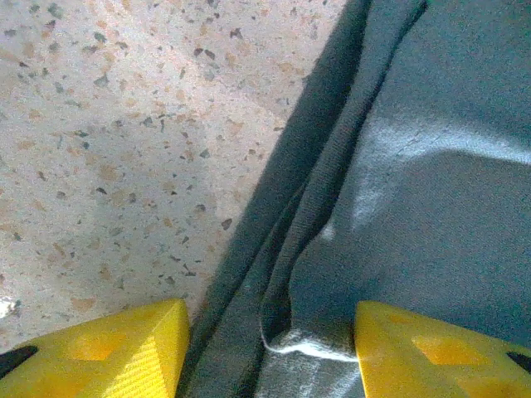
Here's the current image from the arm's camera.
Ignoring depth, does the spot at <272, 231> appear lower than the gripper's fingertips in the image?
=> no
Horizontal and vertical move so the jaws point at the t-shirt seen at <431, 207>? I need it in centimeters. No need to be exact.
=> 5 cm to the right, then 2 cm up
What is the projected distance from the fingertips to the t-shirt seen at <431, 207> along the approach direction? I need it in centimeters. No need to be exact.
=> ~2 cm
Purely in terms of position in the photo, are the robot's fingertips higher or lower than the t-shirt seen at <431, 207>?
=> lower
